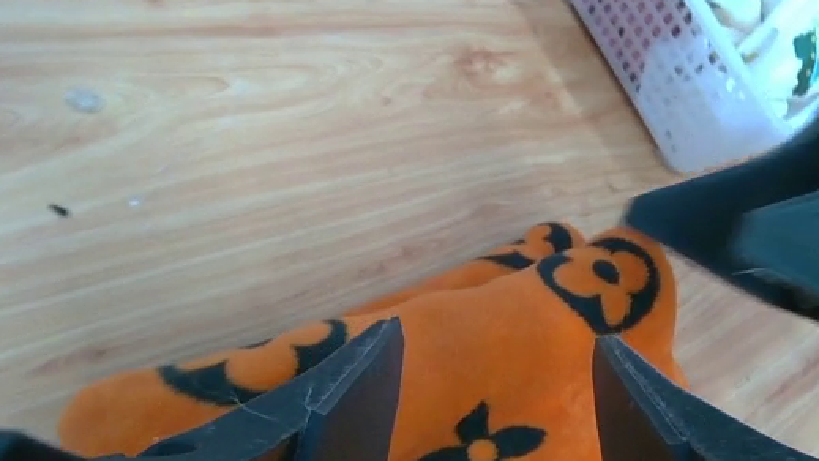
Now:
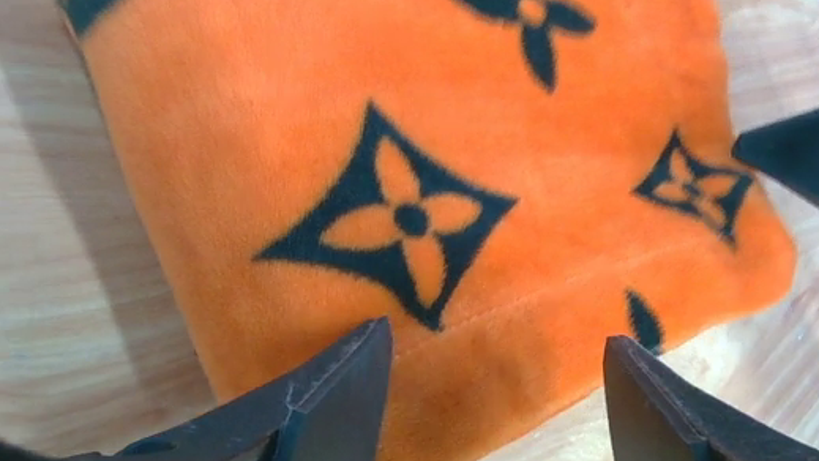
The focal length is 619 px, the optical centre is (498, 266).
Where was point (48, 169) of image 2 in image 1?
out of view
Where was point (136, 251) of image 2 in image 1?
out of view
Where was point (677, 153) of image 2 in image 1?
out of view
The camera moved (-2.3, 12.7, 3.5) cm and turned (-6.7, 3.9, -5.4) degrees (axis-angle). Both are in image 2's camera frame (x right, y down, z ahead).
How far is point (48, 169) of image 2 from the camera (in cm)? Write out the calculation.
Same point in image 1: out of view, so can't triangulate
Depth by eye ≈ 17.0 cm
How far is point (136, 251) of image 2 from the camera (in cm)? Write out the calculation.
Same point in image 1: out of view, so can't triangulate
Depth by eye ≈ 17.8 cm
